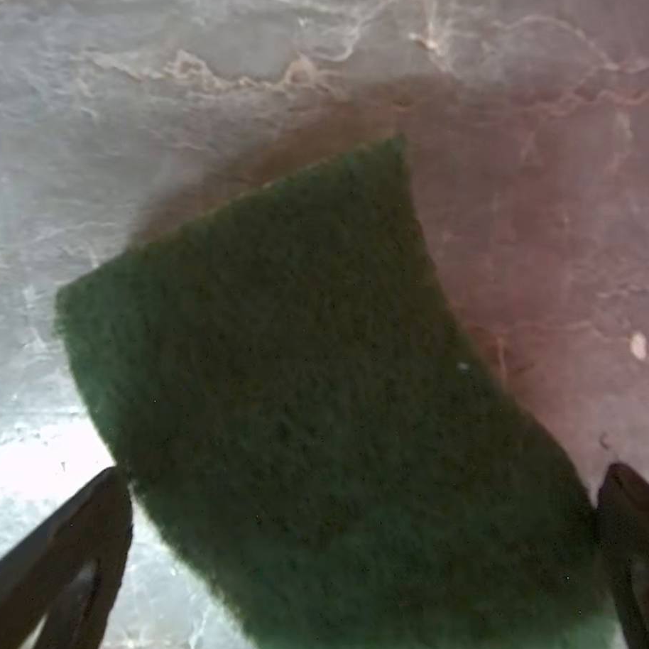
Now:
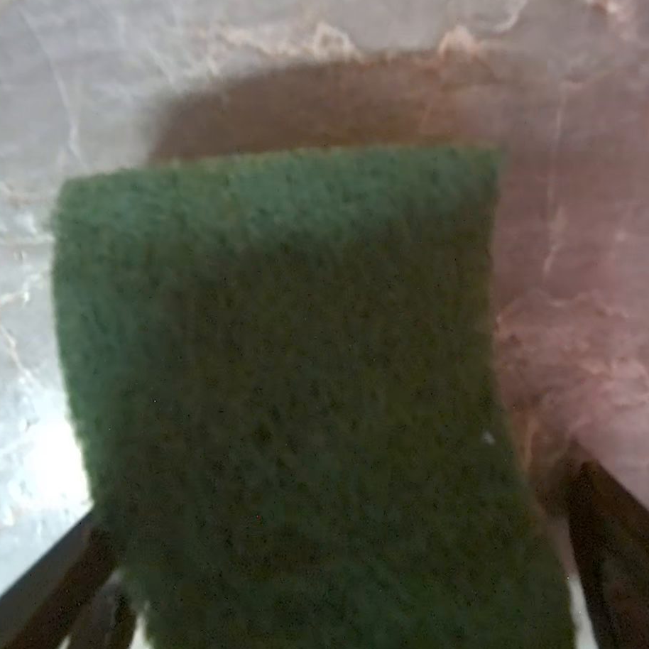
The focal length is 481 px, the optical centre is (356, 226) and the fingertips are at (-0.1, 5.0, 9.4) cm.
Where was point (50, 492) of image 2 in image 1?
out of view
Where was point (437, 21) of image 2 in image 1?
[283, 52]
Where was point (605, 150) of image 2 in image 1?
[430, 163]
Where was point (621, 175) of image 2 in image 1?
[444, 185]
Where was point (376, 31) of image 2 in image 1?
[230, 59]
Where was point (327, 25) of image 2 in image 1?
[186, 53]
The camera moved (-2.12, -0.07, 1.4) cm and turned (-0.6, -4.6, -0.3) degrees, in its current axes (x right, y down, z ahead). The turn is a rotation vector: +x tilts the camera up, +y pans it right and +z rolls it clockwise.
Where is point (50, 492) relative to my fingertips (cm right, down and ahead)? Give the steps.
Match in image 1: out of view, so can't triangulate
Depth by eye ≈ 9.8 cm
Right of the camera ≈ -6.3 cm
Down from the camera ≈ 5.1 cm
From the fingertips = (right, down, depth) - fingertips = (-6.3, 5.1, 9.8) - (-0.1, 5.0, 9.4) = (-6.2, 0.1, 0.4) cm
Is that point where the fingertips would close? no
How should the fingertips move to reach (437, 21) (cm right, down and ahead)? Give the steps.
Match in image 1: (283, 52)
Lens distortion: small
With the camera's turn undone = (283, 52) rotated by (0.6, 4.6, 0.3) degrees = (323, 48)
Shift in x = 323 - 437 = -114 px
Pixels from centre = 323 - 356 = -33 px
Depth = (focal length · move right - pixels from centre · move ahead) / shift = (481 · (-2.12) - (-33) · 1.4) / (-114) = (-1019.72 - (-46.2)) / (-114) = -973.52 / (-114) = 8.5 cm
Right of the camera ≈ 1.4 cm
Down from the camera ≈ -3.4 cm
From the fingertips = (right, down, depth) - fingertips = (1.4, -3.4, 8.5) - (-0.1, 5.0, 9.4) = (1.5, -8.4, -0.9) cm
Is that point where the fingertips would close? no
